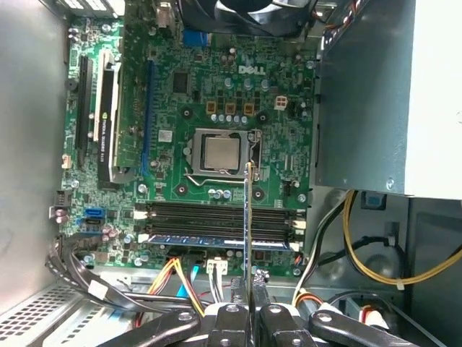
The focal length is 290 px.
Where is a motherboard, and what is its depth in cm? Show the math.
Position in the image: (174, 106)
Edges: (65, 130), (310, 144)
Size in the image = sqrt((310 - 65)^2 + (144 - 130)^2) = 245 px
Physical size ≈ 24.3 cm
Distance from the camera = focal length * physical size / size in the image = 290 * 24.3 / 245 = 28.8 cm
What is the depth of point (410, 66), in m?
0.144
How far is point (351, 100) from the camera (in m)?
0.214
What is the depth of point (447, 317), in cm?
23.4
